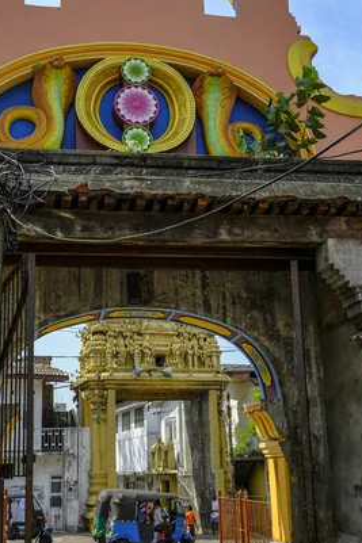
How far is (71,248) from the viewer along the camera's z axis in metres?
8.23

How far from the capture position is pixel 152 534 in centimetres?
2155

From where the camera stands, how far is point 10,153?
776cm

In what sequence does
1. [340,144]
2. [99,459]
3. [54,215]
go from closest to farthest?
[54,215] < [340,144] < [99,459]

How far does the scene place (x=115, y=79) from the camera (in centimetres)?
1126

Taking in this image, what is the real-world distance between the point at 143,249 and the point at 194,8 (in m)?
5.56

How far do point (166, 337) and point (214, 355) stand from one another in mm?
1898

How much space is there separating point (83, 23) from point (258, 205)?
5.26 m

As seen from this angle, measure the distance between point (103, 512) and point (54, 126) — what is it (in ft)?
49.4

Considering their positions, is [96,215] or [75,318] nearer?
[96,215]

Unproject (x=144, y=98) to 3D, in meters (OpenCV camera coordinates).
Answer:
(-0.56, -2.65, 11.12)

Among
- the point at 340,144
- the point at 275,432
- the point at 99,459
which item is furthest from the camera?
the point at 99,459

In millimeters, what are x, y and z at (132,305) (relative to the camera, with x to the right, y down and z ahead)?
(-644, 447, 9538)

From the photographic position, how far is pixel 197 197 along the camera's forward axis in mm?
7804

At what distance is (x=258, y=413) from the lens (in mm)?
9927

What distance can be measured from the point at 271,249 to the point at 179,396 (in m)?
18.6

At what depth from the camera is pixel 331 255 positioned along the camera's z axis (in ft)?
27.3

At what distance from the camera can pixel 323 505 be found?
29.9 feet

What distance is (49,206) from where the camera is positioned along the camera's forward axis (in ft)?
26.0

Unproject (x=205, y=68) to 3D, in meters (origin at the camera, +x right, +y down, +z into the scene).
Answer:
(0.38, -3.20, 11.52)

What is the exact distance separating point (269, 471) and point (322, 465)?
3.77 feet

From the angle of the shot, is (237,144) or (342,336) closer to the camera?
(342,336)
